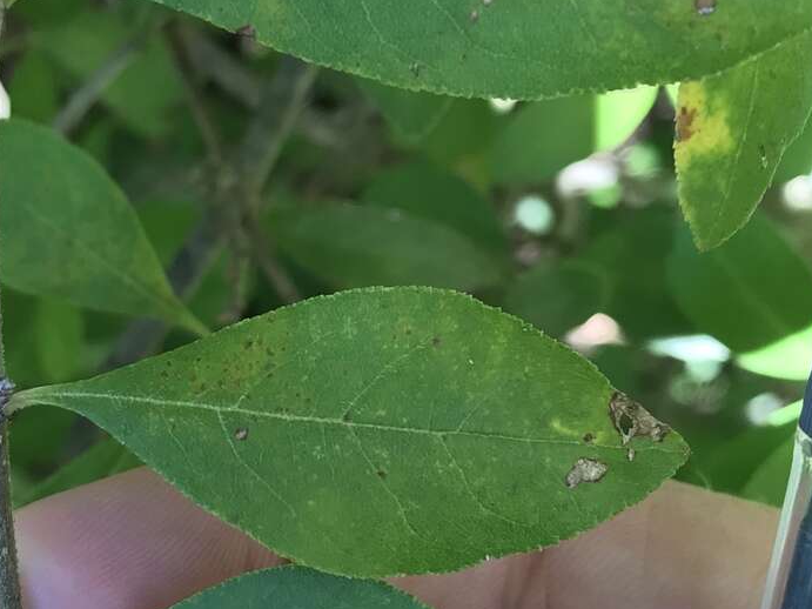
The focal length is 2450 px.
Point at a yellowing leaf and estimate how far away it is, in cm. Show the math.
Location: (383, 429)
Opposite edges: (27, 401), (682, 454)
Apparent size = sqrt((682 - 27)^2 + (454 - 401)^2) = 657 px
Physical size: about 5.2 cm
Distance from the camera = focal length * physical size / apparent size = 2450 * 5.2 / 657 = 19.4 cm
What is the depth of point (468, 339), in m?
0.192
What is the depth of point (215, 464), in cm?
20.1
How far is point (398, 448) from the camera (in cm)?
19.3
